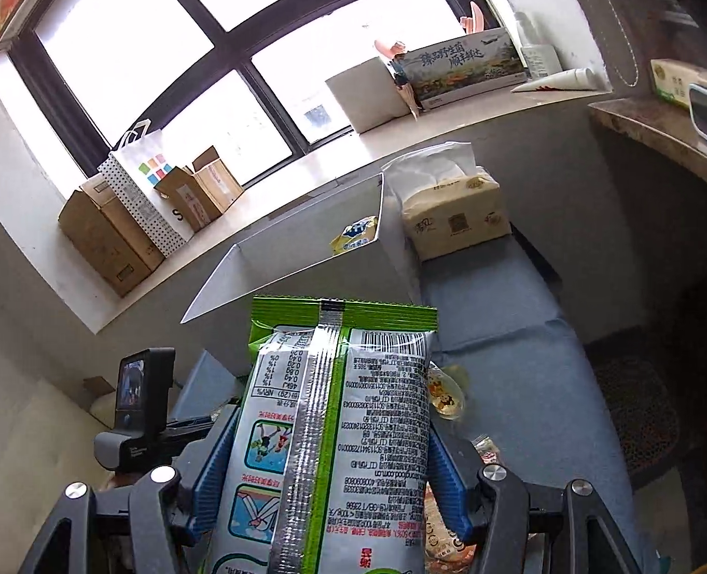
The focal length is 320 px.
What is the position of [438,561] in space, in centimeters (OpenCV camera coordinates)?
(6.0, 17.2, 14.3)

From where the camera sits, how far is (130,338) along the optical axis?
0.776m

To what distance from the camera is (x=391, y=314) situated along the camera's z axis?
117 millimetres

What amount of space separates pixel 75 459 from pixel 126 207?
1.023m

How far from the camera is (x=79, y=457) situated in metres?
0.787

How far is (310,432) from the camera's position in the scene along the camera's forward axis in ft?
0.274

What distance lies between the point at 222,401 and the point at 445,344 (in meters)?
0.317

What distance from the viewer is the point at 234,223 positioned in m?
0.654

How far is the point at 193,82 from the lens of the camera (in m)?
0.839

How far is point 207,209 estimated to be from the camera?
0.883 m

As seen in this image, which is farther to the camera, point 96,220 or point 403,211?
point 96,220

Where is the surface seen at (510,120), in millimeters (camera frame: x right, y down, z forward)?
(253, -273, 417)

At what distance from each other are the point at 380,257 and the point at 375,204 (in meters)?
0.200

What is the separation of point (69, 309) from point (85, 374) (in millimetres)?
421

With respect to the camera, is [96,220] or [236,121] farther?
[236,121]

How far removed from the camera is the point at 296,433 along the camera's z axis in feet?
0.275

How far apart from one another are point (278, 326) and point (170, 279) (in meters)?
0.651

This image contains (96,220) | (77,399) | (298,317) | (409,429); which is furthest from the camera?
(77,399)

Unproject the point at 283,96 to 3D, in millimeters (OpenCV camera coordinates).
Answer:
(-213, -647, 916)

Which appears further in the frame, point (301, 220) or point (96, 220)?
point (96, 220)

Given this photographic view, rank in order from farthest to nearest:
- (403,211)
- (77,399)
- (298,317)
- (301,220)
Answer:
1. (77,399)
2. (301,220)
3. (403,211)
4. (298,317)

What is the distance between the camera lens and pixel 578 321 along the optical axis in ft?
2.092

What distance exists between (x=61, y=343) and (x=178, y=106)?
3.289 feet
